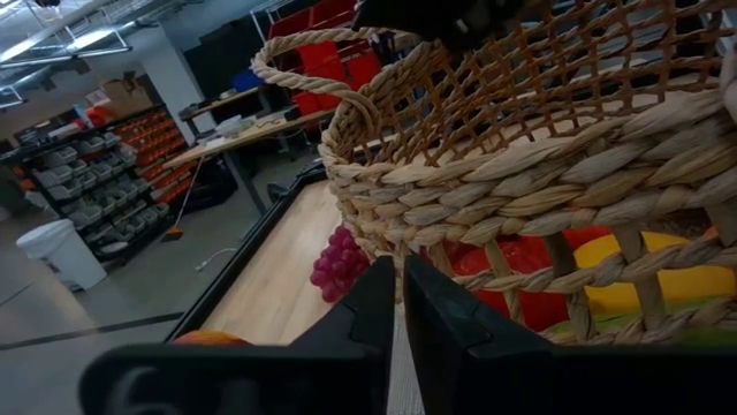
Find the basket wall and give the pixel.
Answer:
(553, 173)

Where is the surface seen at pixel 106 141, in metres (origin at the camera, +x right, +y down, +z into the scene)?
(-2.796, -0.744, 3.895)

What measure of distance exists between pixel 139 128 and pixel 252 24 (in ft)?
6.354

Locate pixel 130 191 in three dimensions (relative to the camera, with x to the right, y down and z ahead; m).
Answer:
(-2.598, -0.214, 3.990)

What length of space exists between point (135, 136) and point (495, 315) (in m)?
5.179

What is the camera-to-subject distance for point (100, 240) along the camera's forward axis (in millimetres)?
3622

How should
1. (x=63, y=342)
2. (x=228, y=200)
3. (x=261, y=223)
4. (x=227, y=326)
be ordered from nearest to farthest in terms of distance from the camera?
(x=227, y=326), (x=261, y=223), (x=63, y=342), (x=228, y=200)

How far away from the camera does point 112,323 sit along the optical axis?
2718 mm

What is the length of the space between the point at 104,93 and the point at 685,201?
208.65 inches

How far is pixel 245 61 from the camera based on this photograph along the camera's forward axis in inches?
195.68

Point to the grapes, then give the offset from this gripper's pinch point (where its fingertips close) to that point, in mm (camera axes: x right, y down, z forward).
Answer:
(340, 259), offset (-44, 34, 301)

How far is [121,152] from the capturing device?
4.062m

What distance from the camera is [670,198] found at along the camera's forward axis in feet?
0.354

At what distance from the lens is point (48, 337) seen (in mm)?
2905

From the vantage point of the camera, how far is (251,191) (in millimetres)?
3407

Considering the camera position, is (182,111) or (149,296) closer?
(149,296)

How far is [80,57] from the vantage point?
4855 mm

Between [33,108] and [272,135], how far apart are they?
4310 mm

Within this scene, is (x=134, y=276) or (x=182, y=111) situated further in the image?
(x=182, y=111)
